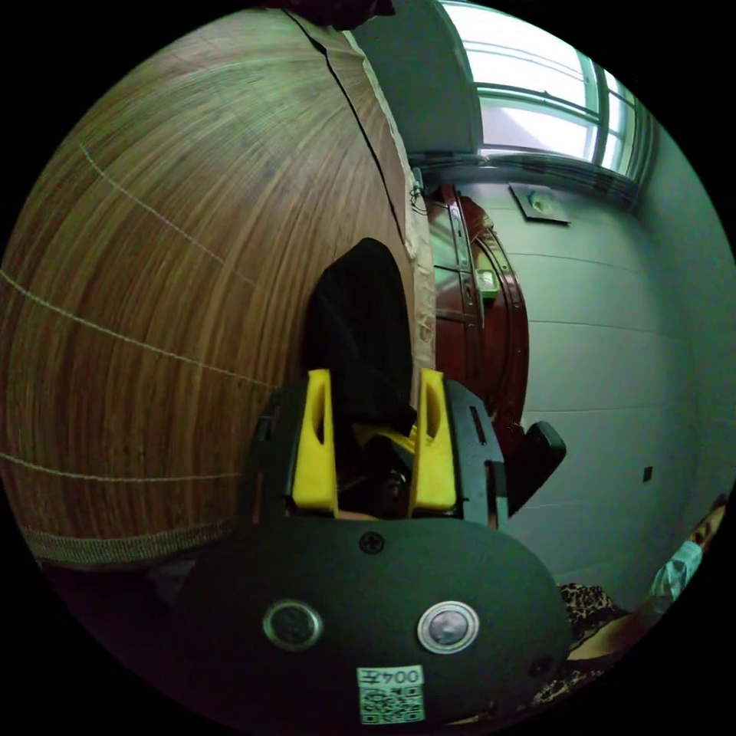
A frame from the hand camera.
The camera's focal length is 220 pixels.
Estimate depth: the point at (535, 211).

1.236 m

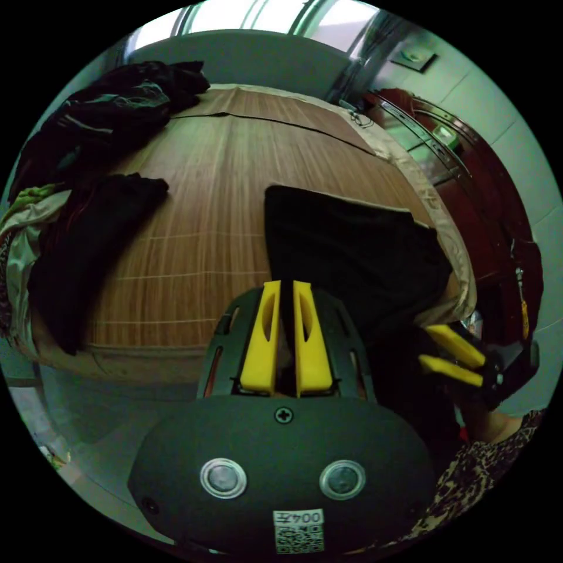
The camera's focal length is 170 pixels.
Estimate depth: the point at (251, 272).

0.256 m

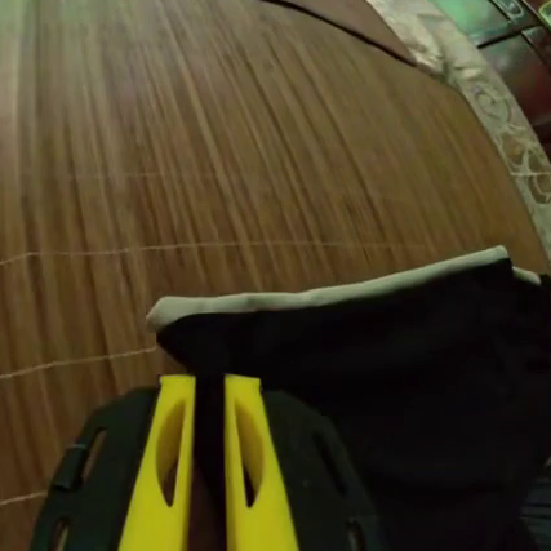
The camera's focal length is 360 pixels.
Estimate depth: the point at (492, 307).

0.404 m

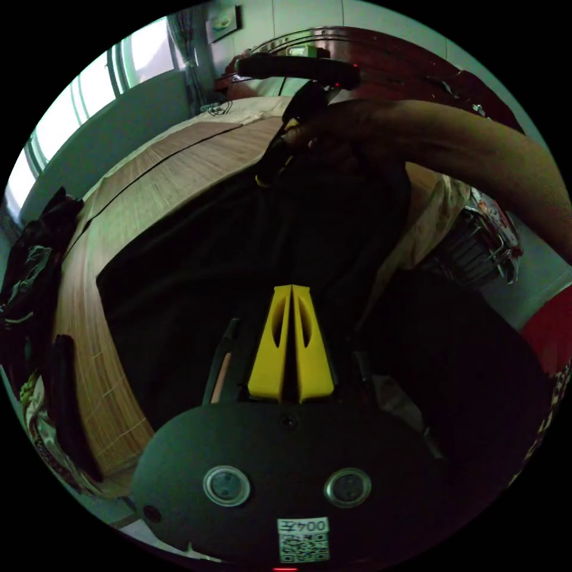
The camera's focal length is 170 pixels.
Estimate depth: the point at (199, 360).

0.159 m

